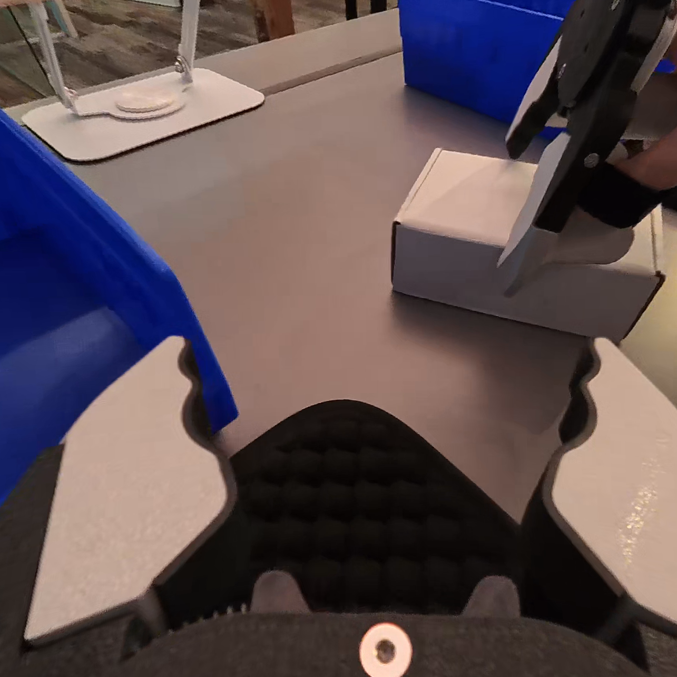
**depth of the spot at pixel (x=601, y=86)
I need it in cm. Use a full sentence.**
In camera coordinates, the spot at pixel (x=601, y=86) has a depth of 16.2 cm.

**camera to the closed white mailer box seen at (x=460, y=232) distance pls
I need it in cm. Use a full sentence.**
The distance from the camera to the closed white mailer box seen at (x=460, y=232) is 24.4 cm.

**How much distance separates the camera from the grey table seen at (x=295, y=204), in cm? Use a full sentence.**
The z-distance from the camera to the grey table seen at (x=295, y=204) is 37.8 cm.

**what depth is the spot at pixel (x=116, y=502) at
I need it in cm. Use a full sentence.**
By my estimate, the spot at pixel (x=116, y=502) is 7.4 cm from the camera.

